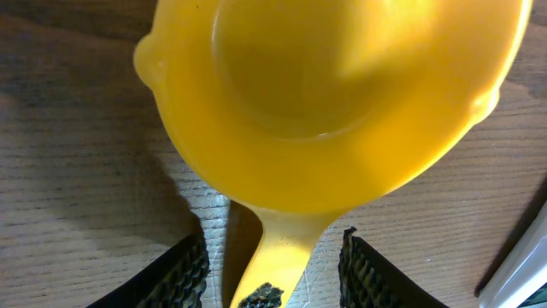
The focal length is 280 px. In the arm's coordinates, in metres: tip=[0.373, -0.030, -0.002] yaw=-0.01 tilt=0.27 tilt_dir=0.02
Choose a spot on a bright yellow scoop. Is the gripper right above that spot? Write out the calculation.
Bright yellow scoop: at (321, 93)
Spot straight below the gripper: (272, 252)
Offset right in the image ~ 0.014 m
Offset up in the image ~ 0.054 m
Image right, in the arm's axes = (cos(yaw), sin(yaw)) = (cos(-0.01), sin(-0.01)) = (1.000, -0.010)
Image up, in the arm's axes = (-sin(yaw), cos(yaw)) = (0.010, 1.000)
Move = offset right * image right + offset up * image up = 0.014 * (1.000, -0.010) + 0.054 * (0.010, 1.000) = (0.015, 0.054) m
Target = tip + move = (0.373, -0.030) + (0.015, 0.054) = (0.388, 0.024) m
Distance to move = sqrt(0.015**2 + 0.054**2) = 0.056 m
Lined up (within 0.02 m)? 0.056 >= 0.02, so no
